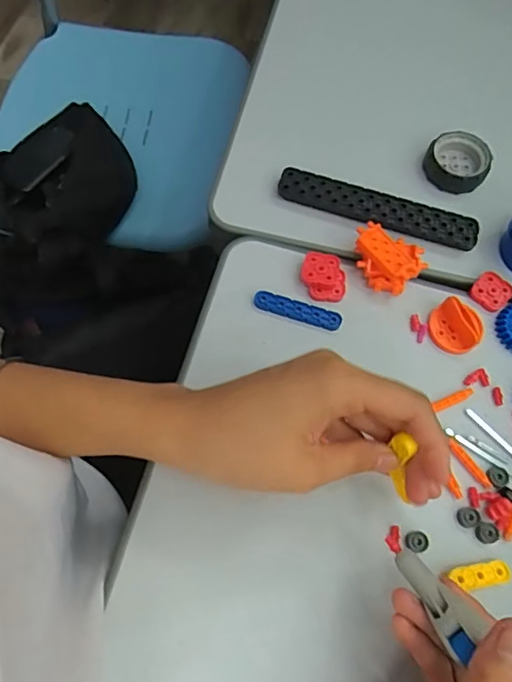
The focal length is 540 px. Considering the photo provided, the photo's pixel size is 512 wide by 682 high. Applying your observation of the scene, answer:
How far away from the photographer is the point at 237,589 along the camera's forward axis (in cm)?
30.6

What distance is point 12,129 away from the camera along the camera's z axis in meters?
0.91

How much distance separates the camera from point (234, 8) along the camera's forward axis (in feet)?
4.94

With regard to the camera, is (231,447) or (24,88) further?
(24,88)

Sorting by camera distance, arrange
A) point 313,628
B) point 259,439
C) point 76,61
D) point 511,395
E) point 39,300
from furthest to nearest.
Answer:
point 76,61 > point 39,300 > point 511,395 > point 313,628 > point 259,439

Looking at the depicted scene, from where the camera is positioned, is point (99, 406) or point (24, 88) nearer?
point (99, 406)

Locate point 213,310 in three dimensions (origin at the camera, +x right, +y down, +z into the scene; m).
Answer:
(-0.030, -0.021, 0.374)

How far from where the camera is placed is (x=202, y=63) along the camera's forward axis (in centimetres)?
82.5

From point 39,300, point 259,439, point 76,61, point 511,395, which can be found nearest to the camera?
point 259,439

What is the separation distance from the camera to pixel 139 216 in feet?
2.58

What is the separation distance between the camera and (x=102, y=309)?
0.75 m

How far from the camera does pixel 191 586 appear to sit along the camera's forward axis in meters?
0.31

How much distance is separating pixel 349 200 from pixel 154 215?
444mm

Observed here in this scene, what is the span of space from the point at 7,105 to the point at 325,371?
0.89 m

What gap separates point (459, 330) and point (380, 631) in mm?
197

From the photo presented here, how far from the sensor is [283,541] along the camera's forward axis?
31.7cm

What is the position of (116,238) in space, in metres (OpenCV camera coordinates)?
(-0.199, -0.147, 0.765)

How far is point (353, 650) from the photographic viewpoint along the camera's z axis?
29.6 cm

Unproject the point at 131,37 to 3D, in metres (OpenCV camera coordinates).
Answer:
(-0.207, -0.507, 0.894)

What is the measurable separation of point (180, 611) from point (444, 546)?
0.522ft

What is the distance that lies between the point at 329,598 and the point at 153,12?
1632 mm

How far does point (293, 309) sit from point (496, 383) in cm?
14.6

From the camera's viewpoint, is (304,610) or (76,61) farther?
(76,61)
